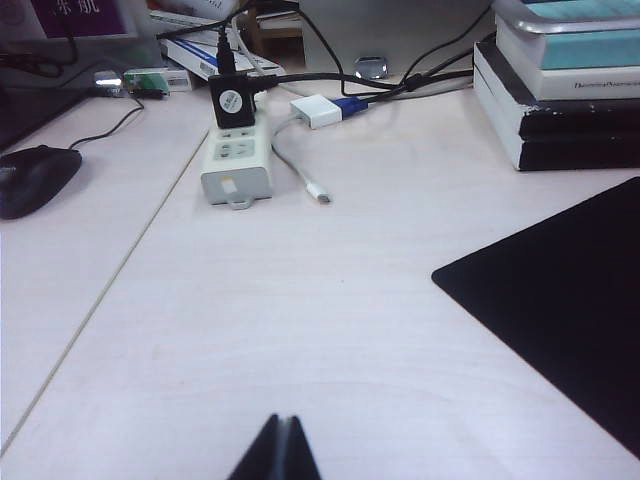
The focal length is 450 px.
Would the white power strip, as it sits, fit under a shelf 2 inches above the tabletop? yes
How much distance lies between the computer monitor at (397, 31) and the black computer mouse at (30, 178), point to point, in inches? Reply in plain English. ~17.8 inches
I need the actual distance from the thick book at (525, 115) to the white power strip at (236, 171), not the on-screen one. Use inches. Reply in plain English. Around 9.5 inches, point to point.
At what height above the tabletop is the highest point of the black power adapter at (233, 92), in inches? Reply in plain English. It reaches 3.8 inches.
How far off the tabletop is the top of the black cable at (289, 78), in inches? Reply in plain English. Its top is 2.0 inches up.
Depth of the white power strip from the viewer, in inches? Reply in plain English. Somewhere near 14.5 inches.
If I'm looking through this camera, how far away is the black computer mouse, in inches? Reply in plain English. Its depth is about 16.2 inches.
